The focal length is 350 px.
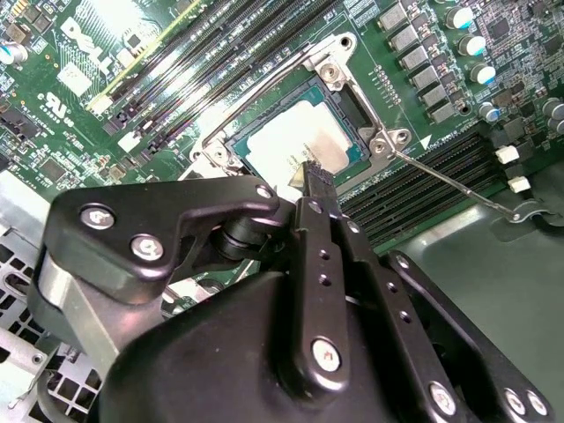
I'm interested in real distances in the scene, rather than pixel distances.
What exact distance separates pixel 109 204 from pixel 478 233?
0.628ft

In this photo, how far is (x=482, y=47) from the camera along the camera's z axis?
0.150 metres

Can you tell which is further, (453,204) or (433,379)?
(453,204)

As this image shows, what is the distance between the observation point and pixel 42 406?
0.187m

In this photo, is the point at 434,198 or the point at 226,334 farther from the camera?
the point at 434,198

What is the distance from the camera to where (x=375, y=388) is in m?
0.071

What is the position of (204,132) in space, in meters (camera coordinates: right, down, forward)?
(-0.040, -0.040, 0.182)

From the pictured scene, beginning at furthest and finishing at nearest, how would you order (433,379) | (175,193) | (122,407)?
(175,193) → (433,379) → (122,407)

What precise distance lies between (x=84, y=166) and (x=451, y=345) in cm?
19.8

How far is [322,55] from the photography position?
160mm

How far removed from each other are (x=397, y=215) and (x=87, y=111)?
0.589ft

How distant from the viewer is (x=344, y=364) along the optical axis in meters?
0.064

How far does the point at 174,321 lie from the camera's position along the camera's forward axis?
0.065 metres

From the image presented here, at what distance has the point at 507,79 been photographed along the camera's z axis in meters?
0.165

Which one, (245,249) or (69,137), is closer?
(245,249)

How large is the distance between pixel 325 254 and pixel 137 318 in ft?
0.164

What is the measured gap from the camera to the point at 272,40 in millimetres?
157

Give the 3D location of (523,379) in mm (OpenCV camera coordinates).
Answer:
(62, 43, 88)

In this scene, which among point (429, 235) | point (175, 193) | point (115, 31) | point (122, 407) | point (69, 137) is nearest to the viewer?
point (122, 407)

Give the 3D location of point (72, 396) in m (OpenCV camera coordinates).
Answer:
(-0.135, 0.121, 0.224)

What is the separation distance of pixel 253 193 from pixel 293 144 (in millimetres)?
72

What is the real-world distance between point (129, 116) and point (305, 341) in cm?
14.9

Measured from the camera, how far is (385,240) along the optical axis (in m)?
0.217
